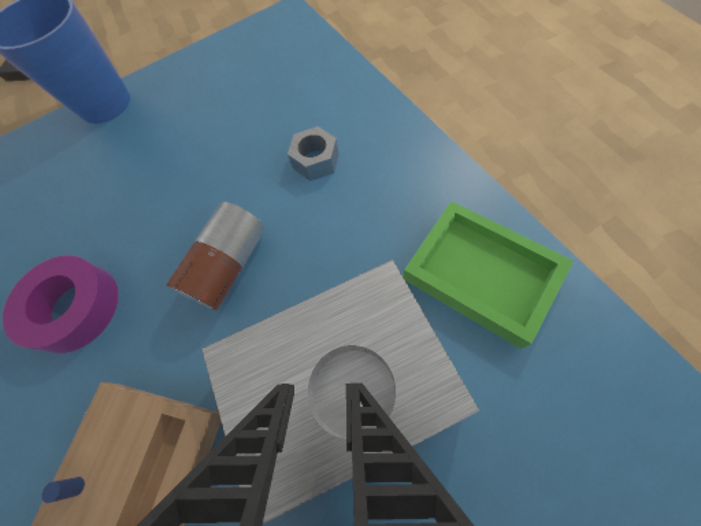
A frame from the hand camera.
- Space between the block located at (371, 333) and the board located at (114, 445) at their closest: 0.013 metres
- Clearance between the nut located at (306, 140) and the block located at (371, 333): 0.096 metres
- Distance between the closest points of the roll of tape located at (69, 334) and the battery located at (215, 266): 0.046 metres
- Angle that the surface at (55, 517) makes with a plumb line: 90°
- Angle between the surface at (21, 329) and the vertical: 90°
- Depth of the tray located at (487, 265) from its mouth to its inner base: 0.010 metres
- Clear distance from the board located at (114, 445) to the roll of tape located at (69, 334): 0.037 metres
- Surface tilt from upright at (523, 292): 90°
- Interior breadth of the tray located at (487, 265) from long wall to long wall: 0.044 metres
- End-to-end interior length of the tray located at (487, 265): 0.065 metres
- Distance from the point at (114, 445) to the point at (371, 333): 0.149 metres
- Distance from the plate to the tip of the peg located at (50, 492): 0.015 metres
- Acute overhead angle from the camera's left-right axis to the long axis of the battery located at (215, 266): 66°
